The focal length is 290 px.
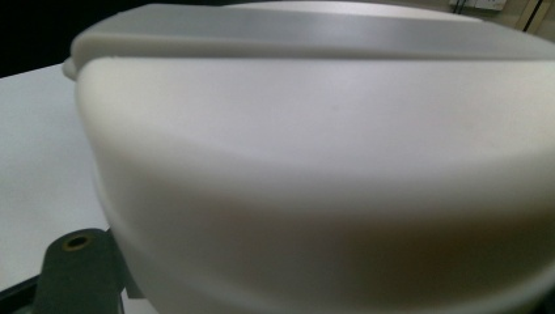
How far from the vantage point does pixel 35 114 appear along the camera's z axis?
0.26 metres

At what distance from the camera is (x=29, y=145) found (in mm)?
217

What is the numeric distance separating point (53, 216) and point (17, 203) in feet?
0.09

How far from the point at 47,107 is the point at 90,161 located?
112 millimetres

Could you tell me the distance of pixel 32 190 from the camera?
7.07 inches

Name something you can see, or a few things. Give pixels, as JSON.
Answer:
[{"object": "lid", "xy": [314, 162]}]

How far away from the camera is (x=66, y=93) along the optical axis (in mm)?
288

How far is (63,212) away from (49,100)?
0.17 m

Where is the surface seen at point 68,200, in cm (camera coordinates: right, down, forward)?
(-12.8, 2.7, 17.4)

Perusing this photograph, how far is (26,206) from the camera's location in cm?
16.9

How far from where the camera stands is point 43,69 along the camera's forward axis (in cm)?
33.7

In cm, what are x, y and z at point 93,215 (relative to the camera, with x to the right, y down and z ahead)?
(-10.7, 3.4, 16.5)

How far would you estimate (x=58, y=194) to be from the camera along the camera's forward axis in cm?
17.7

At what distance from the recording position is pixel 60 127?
23.9cm
